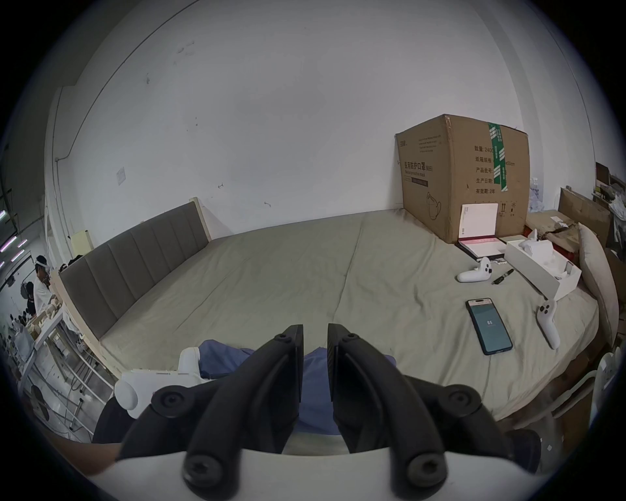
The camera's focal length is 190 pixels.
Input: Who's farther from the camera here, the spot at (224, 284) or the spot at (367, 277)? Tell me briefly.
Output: The spot at (224, 284).
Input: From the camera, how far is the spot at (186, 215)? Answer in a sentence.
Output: It's about 1129 millimetres away.
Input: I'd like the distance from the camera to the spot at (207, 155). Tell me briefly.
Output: About 1110 millimetres.
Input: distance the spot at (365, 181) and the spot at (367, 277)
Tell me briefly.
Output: Around 797 millimetres.
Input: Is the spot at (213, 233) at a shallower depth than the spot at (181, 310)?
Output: no
